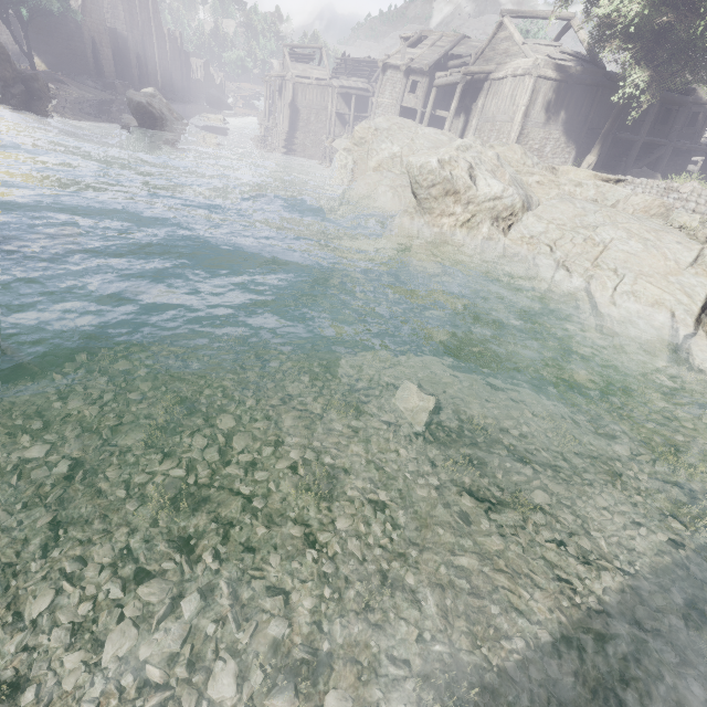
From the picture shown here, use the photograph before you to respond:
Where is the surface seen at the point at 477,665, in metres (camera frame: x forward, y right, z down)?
(2.85, 1.00, 2.52)

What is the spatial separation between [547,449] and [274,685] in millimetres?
4228

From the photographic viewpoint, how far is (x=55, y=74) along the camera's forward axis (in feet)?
128

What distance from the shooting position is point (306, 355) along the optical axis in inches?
240

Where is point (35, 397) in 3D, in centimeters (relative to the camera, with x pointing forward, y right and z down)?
(471, -423, 58)

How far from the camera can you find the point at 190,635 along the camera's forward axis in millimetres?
2844

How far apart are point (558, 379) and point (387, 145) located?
1869cm

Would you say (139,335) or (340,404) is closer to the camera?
(340,404)

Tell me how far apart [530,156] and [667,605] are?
16223 millimetres

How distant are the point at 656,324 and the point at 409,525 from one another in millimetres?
7477

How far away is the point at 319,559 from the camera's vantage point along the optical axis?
11.2 feet

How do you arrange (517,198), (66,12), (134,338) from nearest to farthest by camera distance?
(134,338), (517,198), (66,12)

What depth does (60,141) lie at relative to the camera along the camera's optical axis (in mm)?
18047

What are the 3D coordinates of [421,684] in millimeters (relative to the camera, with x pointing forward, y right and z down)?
(2633, 506, 2464)

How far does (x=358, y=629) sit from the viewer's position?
2982 mm

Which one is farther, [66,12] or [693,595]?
[66,12]

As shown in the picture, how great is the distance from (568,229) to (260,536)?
1090 centimetres

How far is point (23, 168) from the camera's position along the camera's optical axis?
12859mm

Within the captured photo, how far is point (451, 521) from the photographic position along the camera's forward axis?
3.87m

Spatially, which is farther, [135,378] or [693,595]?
[135,378]

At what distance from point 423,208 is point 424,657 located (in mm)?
10737

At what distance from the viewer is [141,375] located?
523 cm

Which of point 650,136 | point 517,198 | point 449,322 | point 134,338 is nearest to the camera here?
point 134,338
